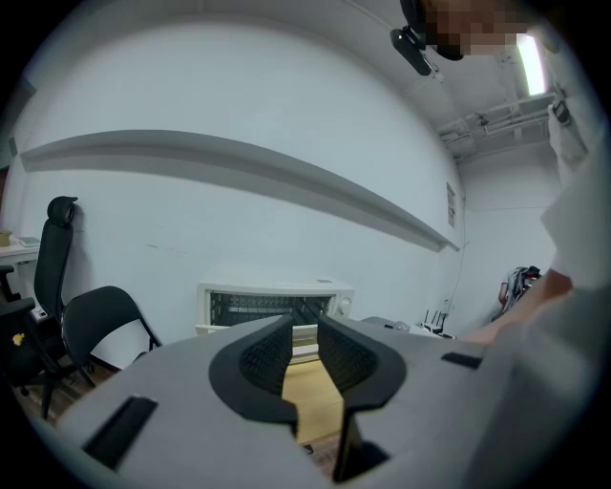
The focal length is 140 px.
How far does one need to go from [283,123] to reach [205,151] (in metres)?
0.42

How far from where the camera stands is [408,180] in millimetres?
962

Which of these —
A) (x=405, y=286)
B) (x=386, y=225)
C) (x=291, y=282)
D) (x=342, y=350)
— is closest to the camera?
(x=342, y=350)

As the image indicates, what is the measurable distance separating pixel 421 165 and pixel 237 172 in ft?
5.25

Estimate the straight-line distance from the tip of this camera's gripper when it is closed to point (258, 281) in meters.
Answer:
0.28

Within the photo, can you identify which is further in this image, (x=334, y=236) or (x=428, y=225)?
(x=428, y=225)

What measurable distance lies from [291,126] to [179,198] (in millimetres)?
656

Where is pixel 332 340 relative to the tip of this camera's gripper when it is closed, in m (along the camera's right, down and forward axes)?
(0.010, 0.010, -0.028)

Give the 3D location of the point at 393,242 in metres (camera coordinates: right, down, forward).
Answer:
(0.765, -0.012, 1.125)

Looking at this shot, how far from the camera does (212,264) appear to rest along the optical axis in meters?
0.63

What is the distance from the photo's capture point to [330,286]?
426 millimetres

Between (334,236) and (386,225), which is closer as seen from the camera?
(334,236)

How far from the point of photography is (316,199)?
2.743 ft

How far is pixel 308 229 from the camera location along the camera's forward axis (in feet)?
2.69

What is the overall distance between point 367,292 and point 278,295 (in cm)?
89.7

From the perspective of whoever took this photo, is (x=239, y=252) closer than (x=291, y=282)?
No

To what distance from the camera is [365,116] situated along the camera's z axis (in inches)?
30.97

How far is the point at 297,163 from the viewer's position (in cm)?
65.4

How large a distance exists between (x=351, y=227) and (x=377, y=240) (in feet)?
0.91

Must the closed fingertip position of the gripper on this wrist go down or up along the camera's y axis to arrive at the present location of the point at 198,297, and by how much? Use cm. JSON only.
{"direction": "down", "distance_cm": 6.7}

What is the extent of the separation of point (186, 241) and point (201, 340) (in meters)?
0.73

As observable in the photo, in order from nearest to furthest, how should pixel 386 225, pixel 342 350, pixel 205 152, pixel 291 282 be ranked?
pixel 342 350 → pixel 291 282 → pixel 205 152 → pixel 386 225

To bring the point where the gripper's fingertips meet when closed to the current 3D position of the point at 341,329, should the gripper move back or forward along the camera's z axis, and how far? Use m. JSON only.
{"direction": "back", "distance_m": 0.032}

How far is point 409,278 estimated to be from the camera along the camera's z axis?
4.120ft

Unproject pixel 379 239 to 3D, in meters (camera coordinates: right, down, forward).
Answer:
(0.583, -0.033, 1.051)

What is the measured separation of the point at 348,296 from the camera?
1.394 feet

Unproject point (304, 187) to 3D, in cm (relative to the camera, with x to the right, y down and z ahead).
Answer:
(-0.4, -32.5, 80.4)
